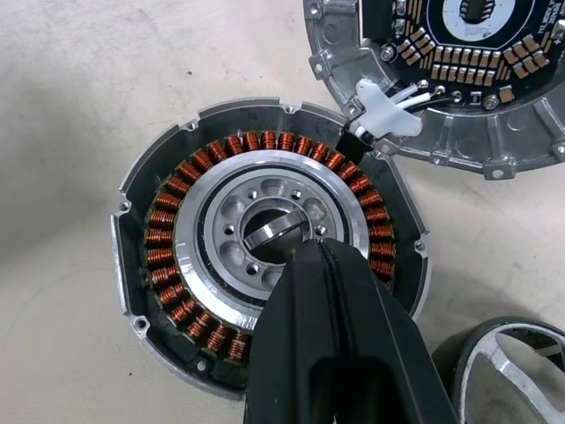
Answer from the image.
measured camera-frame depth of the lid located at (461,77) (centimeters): 9.9
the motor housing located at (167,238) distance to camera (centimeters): 10.6
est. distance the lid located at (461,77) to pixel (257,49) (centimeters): 10.4
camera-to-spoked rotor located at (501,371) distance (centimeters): 10.0
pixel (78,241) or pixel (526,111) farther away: pixel (78,241)
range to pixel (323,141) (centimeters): 13.0
